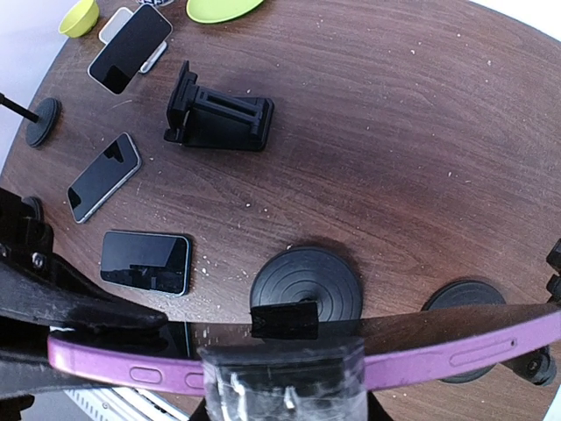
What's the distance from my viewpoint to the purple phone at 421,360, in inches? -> The purple phone at 421,360 sits about 2.4 in away.
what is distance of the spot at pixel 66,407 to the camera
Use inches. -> Depth: 12.9 in.
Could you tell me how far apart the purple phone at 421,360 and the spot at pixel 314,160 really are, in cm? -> Estimated: 28.2 cm.
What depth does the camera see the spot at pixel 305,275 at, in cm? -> I'd say 29.4 cm.
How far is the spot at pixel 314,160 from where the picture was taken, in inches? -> Looks like 12.9 in.
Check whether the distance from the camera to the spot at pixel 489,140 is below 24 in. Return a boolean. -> true
